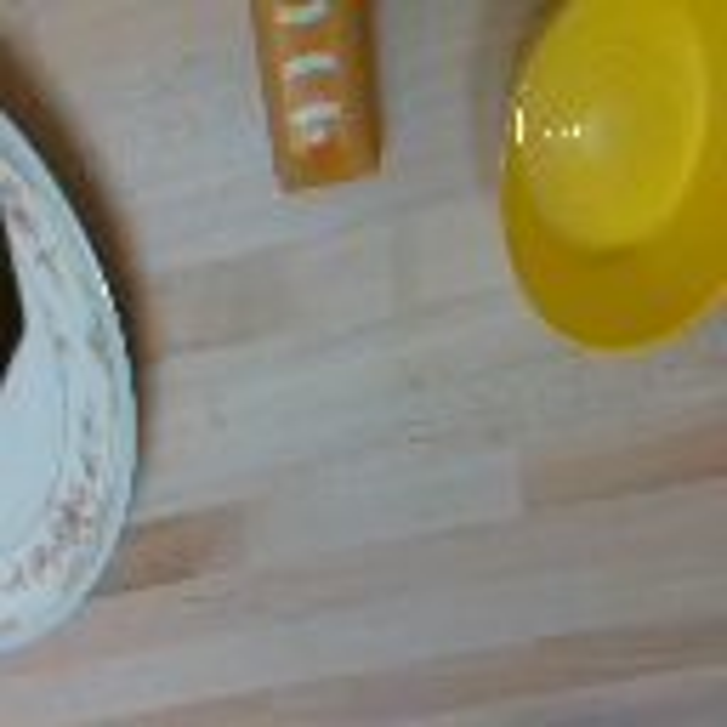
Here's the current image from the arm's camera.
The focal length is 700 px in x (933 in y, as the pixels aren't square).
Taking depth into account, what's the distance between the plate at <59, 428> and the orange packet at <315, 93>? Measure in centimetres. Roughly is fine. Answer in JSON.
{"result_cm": 19}
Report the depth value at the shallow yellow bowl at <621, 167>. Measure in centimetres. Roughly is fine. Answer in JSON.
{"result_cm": 33}
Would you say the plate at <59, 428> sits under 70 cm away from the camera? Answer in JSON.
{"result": true}
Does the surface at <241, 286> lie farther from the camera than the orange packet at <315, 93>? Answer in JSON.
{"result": true}
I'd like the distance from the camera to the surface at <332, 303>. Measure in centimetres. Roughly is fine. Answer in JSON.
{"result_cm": 35}
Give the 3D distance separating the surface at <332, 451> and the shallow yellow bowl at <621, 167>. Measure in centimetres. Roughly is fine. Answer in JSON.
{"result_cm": 18}
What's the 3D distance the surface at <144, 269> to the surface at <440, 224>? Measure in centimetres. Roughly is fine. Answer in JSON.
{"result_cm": 14}
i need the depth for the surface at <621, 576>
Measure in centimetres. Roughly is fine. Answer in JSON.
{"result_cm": 39}
